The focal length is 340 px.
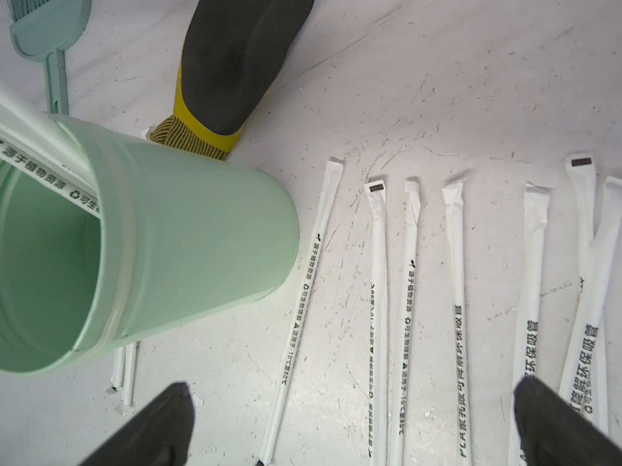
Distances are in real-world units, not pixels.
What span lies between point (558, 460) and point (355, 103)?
0.230 metres

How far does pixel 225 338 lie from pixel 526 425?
0.254 meters

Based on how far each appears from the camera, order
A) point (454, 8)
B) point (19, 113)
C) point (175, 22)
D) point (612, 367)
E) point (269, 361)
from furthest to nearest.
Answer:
point (175, 22) > point (269, 361) > point (454, 8) > point (612, 367) > point (19, 113)

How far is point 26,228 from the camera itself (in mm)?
203

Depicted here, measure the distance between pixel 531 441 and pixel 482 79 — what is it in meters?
0.208

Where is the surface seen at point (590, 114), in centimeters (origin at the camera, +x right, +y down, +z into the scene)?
(17.6, -6.9, 19.1)

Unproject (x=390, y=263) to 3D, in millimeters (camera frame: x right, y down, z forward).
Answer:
(58, 20, 245)

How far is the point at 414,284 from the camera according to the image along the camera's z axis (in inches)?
9.37

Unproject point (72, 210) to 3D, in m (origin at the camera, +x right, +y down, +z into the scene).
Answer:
(-0.139, -0.013, 0.220)

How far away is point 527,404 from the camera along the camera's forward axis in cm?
8.7

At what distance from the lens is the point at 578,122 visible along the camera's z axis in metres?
0.193

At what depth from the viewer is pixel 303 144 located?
275mm

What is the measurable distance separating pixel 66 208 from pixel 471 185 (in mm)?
252

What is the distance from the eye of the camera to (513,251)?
21.1 centimetres

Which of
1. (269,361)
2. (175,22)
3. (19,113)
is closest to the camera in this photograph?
(19,113)

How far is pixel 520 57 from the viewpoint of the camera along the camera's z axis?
207 mm

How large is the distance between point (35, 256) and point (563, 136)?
1.043ft

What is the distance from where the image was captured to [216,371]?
0.309 m

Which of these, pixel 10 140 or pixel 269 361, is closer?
pixel 10 140

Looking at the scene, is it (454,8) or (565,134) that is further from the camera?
(454,8)

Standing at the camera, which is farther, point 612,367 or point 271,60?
point 271,60

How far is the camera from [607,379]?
0.626ft

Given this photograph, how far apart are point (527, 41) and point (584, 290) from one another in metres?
0.154
